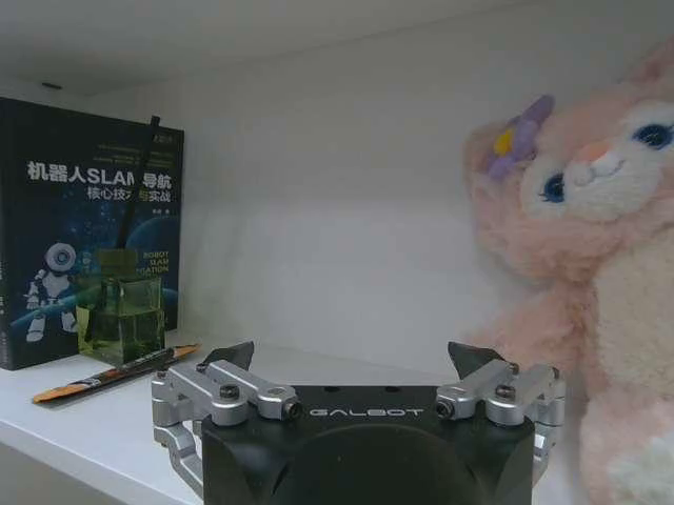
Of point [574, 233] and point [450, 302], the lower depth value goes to point [574, 233].
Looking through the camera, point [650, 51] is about 29cm away.
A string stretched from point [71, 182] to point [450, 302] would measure 39cm.
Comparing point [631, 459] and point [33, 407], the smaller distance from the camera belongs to point [631, 459].
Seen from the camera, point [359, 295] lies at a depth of 42cm.
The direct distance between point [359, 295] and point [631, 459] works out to 27cm.
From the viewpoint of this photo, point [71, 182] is 42cm away.
